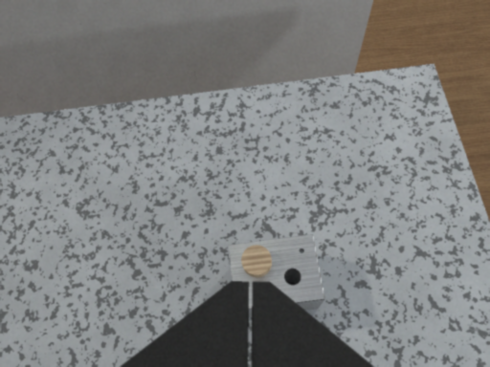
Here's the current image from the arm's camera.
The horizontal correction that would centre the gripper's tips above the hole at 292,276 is 60 millimeters.
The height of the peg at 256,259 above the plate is 12 millimeters.
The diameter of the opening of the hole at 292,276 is 15 millimeters.
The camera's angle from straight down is 24 degrees.
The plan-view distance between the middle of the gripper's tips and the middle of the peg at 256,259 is 70 millimeters.
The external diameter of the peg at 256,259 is 26 millimeters.
